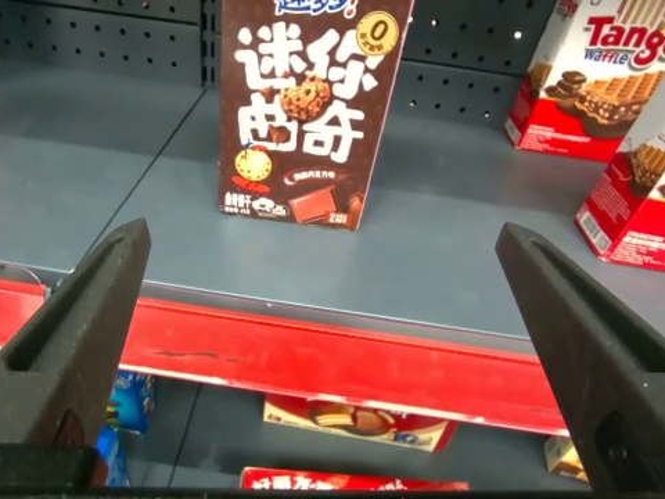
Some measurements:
### Is the distance from the camera to the spot at pixel column 72, row 330 greater than the distance to the spot at pixel column 389, row 85?
No

### The spot at pixel column 344, row 139 and the spot at pixel column 175, row 178: how much farther off is the second one? A rough figure will do.
About 5 centimeters further away.

### How far is the spot at pixel column 516, row 89 located from the spot at pixel column 175, row 178? A rough figure will do.
The distance is about 35 centimeters.

